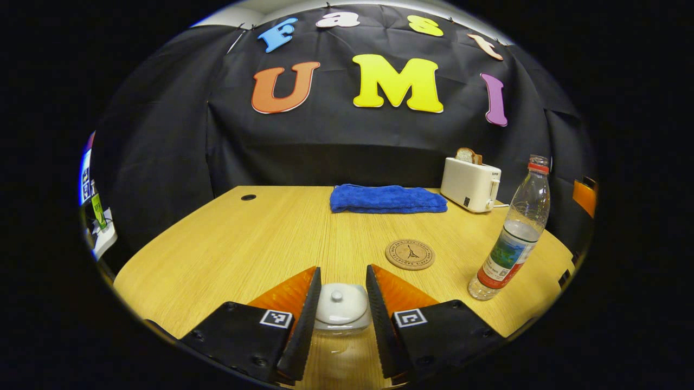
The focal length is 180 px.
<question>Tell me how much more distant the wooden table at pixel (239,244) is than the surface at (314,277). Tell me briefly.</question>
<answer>By about 0.155 m.</answer>
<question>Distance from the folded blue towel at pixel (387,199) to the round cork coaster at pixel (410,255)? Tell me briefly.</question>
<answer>Somewhere around 0.218 m.</answer>
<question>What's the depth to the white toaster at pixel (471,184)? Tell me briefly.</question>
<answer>Looks like 0.398 m.</answer>
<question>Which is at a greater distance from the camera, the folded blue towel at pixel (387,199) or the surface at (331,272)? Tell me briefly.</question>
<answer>The farther one is the folded blue towel at pixel (387,199).</answer>
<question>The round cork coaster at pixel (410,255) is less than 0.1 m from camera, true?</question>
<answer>no</answer>
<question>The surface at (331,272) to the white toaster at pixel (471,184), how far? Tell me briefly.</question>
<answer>The distance is about 0.449 m.</answer>
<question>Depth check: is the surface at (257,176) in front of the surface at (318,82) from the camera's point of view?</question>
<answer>no</answer>
